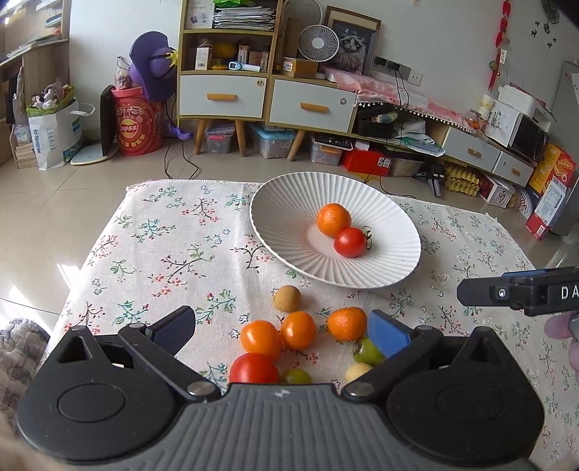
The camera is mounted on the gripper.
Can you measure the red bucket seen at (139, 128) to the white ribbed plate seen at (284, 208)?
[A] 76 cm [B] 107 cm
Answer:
B
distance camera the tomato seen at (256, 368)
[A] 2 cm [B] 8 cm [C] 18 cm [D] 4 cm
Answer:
C
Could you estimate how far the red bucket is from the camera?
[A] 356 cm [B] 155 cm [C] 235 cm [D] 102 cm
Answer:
D
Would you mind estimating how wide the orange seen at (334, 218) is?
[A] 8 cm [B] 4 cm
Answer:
B
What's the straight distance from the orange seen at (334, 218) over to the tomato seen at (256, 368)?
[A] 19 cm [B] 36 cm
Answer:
A
